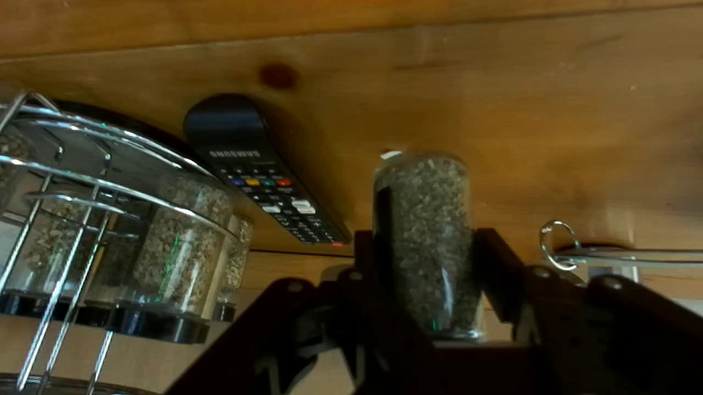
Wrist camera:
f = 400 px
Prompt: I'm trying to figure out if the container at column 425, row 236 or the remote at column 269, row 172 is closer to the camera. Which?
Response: The container is the nearer one.

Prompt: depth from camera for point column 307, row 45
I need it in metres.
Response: It's roughly 0.142 metres from the lens.

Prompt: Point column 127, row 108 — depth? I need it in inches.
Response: Its depth is about 7.7 inches.

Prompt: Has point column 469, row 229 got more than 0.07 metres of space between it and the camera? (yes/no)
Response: yes

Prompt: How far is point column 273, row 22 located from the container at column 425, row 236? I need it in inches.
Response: Looks like 3.5 inches.

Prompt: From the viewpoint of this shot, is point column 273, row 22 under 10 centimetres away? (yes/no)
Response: no

